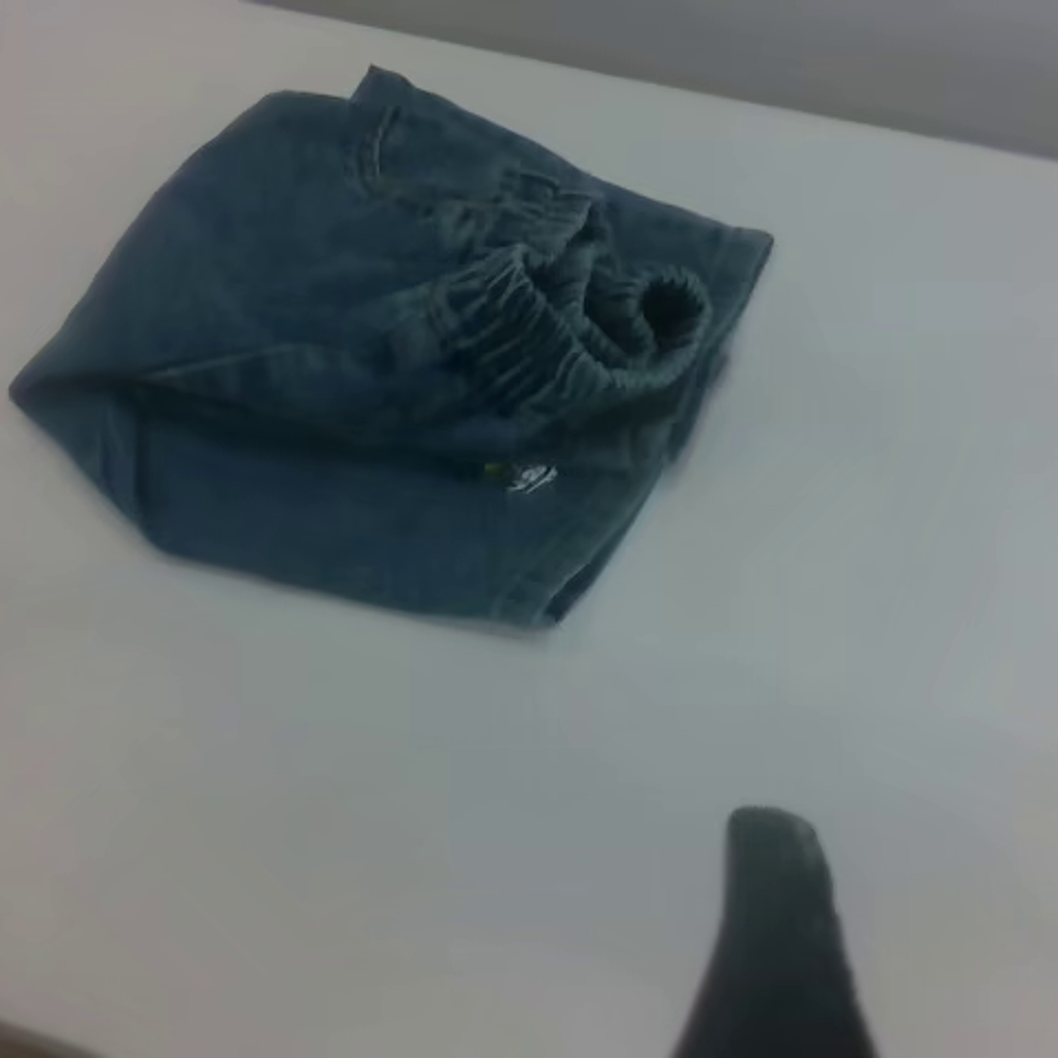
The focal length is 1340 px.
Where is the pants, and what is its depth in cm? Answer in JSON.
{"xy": [327, 375], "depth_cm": 54.2}
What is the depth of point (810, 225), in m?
0.682
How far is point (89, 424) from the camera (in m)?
0.560
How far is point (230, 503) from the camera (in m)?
0.546
